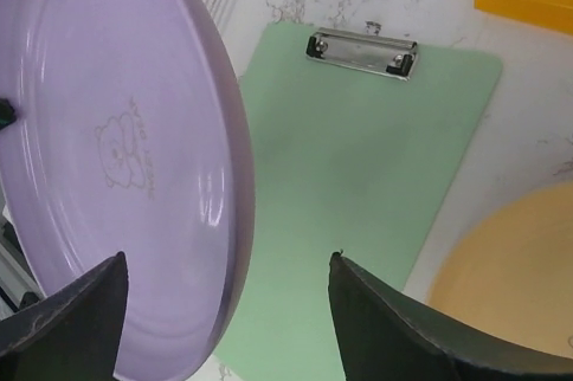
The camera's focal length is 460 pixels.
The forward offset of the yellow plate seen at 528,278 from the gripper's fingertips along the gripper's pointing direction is 61 millimetres.
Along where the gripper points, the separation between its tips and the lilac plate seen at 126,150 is 70 millimetres.
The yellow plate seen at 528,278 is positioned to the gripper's right.
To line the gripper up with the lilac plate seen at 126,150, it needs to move 45 millimetres left.
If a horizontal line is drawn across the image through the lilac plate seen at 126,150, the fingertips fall below it.
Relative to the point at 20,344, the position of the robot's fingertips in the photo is higher.
